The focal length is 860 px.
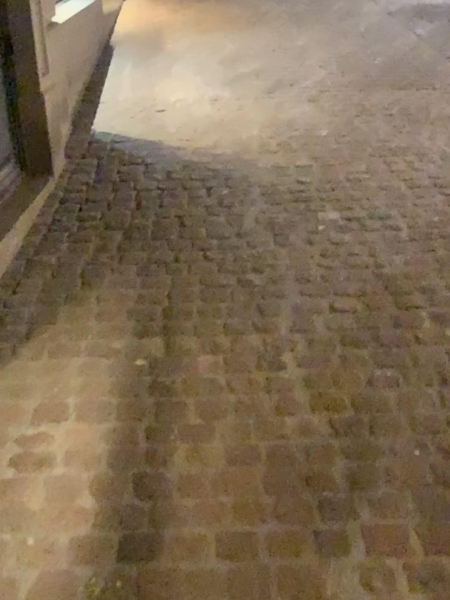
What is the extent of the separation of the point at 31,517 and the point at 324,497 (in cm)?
65

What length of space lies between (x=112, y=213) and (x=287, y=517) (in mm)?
1915

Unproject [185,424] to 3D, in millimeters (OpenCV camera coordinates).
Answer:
(-100, 318, 2176)

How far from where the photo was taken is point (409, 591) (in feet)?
5.44

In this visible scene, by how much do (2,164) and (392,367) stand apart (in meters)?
1.80

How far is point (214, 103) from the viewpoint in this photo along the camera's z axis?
485cm

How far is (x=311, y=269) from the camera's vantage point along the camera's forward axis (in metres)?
2.98

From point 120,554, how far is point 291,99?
11.8ft

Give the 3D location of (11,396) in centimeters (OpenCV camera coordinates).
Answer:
(-58, 26, 231)

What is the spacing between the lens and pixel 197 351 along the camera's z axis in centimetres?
249

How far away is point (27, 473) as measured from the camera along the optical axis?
6.59 ft

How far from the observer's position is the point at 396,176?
12.5ft

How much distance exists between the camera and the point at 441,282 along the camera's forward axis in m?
2.87

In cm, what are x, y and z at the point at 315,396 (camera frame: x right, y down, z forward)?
(24, 26, 228)

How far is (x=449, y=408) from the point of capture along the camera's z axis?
87.0 inches

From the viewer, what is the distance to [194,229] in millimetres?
3321
